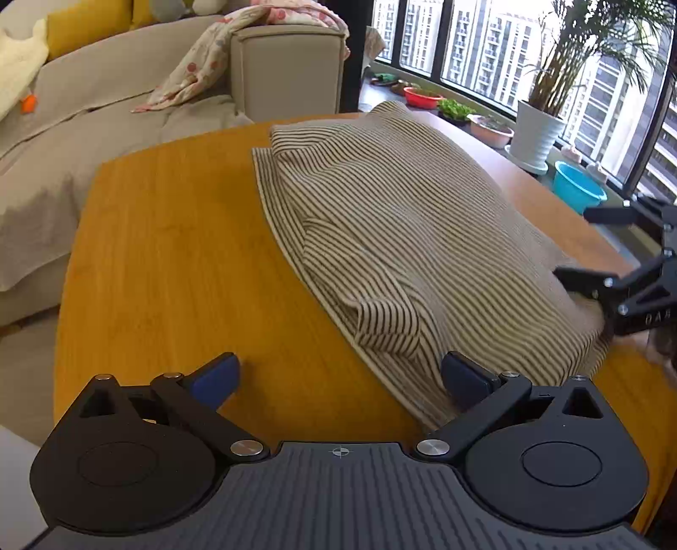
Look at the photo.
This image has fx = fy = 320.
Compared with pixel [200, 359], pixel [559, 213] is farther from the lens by 14.9 cm.
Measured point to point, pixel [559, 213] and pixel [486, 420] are 34.9 cm apart.
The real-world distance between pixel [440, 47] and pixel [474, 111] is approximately 87.8 cm.
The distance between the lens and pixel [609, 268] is 24.8 cm.
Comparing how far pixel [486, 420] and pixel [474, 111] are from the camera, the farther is pixel [474, 111].
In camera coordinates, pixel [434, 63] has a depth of 238.0 cm.
